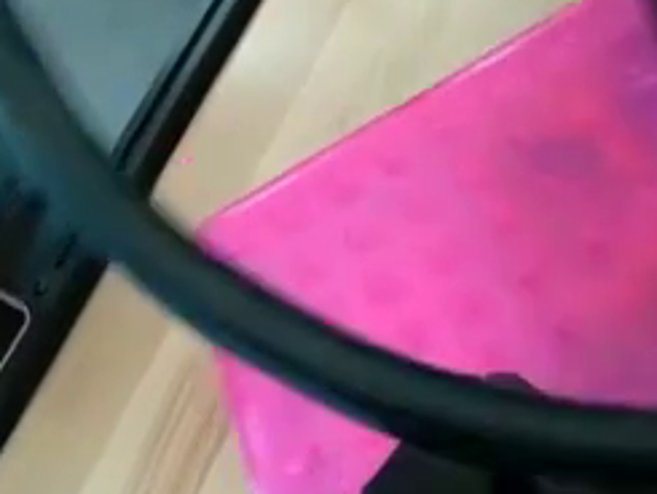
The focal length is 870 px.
Give the depth of the point at (79, 65) relative to the camera. Measure in millimetres. Answer in a sentence. In camera coordinates, the point at (79, 65) has a depth of 1688 mm.
I'm wondering how far the point at (250, 114) is from the point at (146, 371). Measure in millimetres. Reply in plain English. Straight-line distance, the point at (146, 371) to the point at (250, 114): 113 mm.
Let me know the depth of the point at (250, 114). Measure in millimetres. Answer in a sentence. The point at (250, 114) is at a depth of 363 mm.
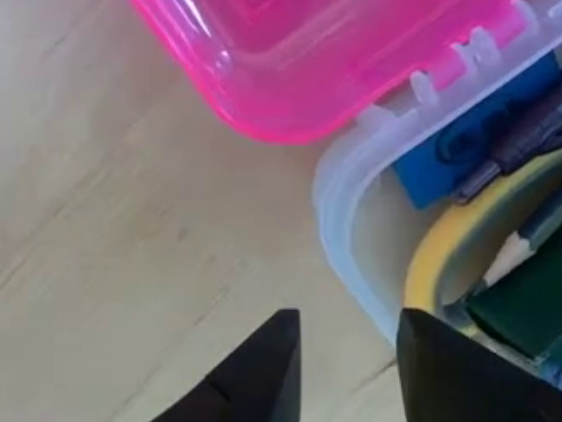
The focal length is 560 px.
Give the depth of the point at (547, 291) relative to the camera. Measure in millimetres. Answer in a sentence. In camera coordinates, the point at (547, 291) has a depth of 121 mm.
I'm wondering how far the point at (211, 127) is from the blue eraser seen at (483, 128). Measure in millimetres. Reply in plain English. Straight-line distance, the blue eraser seen at (483, 128) to the point at (211, 127): 64 mm.
Let me know the depth of the blue eraser seen at (483, 128). Measure in millimetres. Answer in a sentence. The blue eraser seen at (483, 128) is at a depth of 132 mm.
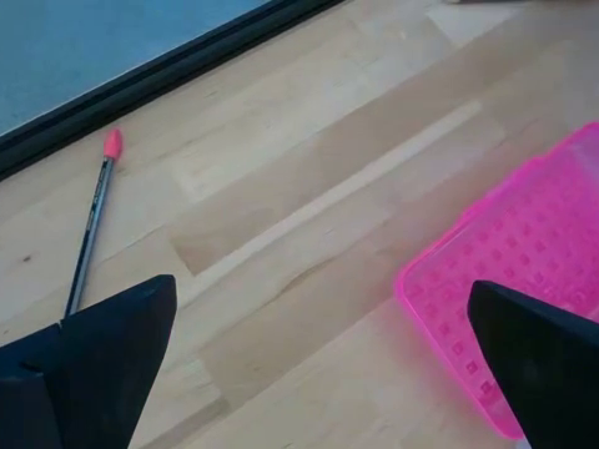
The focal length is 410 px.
Give the depth of the point at (92, 352) relative to the camera. Measure in millimetres. Answer in a sentence. In camera coordinates, the point at (92, 352) has a depth of 69 mm.
I'm wondering how far the pen seen at (90, 231) is from the point at (487, 79). Measure in millimetres. Reply in plain English. Straight-line distance, the point at (487, 79) to the pen seen at (90, 231): 362 mm.
Let me know the depth of the pen seen at (90, 231). Measure in millimetres. Answer in a sentence. The pen seen at (90, 231) is at a depth of 294 mm.
